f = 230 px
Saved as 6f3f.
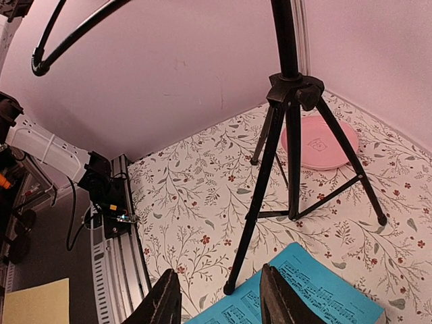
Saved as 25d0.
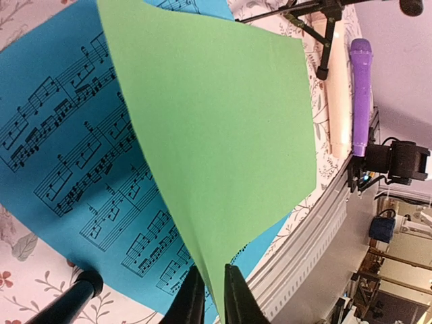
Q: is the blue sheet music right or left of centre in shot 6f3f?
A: Right.
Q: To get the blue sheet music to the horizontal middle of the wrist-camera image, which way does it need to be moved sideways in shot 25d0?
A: Right.
